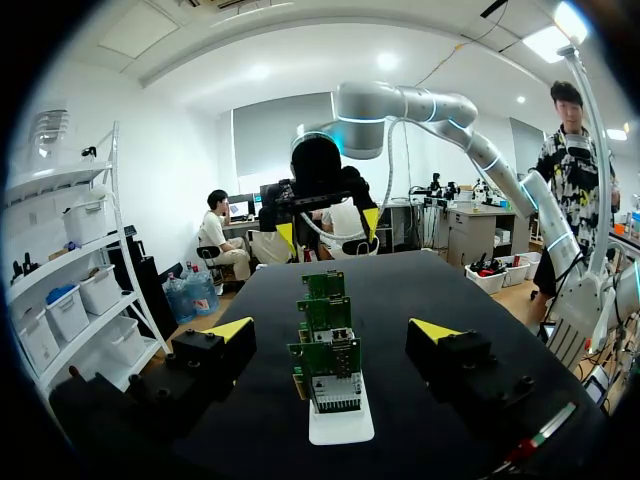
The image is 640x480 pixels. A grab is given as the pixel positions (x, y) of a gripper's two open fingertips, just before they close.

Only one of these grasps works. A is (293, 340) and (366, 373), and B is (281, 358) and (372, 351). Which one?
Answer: B

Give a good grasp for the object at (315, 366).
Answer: [[284, 359], [369, 352]]

